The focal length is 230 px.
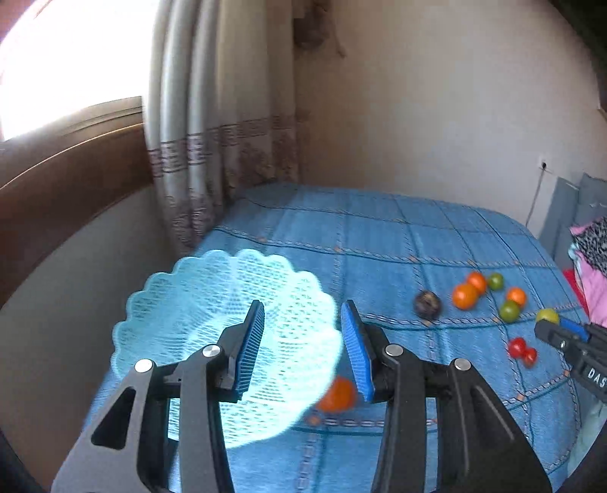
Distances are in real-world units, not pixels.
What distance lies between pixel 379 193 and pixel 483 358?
48.5 centimetres

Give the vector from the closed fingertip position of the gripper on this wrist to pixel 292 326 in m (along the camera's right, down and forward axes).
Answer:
(-0.009, 0.046, 0.105)

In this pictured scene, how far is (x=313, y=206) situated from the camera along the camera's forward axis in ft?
1.606

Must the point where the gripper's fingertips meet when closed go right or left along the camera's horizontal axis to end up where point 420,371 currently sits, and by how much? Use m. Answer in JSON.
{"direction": "right", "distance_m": 0.039}

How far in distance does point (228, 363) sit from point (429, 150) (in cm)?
128.0

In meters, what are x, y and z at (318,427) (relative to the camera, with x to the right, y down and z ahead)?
(0.015, 0.154, 0.158)

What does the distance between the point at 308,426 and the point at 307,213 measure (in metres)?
0.376

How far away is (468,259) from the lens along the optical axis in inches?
13.65

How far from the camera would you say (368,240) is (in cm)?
38.8

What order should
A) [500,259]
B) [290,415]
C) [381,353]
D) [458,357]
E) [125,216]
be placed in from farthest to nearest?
[500,259], [125,216], [458,357], [290,415], [381,353]

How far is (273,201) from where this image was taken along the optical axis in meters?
0.502

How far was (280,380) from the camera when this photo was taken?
19.2 centimetres

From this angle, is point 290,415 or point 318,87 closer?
point 290,415

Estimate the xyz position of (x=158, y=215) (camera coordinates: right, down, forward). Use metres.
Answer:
(-0.266, -0.062, 0.373)

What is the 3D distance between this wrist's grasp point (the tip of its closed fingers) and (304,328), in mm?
105

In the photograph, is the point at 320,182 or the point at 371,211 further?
the point at 320,182

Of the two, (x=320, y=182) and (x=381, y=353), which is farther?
(x=320, y=182)

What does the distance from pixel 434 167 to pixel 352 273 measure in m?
1.065

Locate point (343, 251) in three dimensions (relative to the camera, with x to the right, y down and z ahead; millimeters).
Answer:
(66, 5, 363)

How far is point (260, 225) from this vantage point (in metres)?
0.418

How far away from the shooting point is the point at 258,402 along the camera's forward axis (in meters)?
0.170

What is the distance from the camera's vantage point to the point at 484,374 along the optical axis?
17.9 centimetres

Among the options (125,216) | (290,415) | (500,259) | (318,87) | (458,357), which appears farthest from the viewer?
(318,87)

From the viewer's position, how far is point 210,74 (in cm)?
27.1

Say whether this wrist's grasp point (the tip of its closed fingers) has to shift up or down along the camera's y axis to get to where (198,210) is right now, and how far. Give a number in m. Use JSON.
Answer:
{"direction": "up", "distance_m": 0.097}

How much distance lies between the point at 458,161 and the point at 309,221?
1.072 meters

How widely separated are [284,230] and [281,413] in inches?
12.05
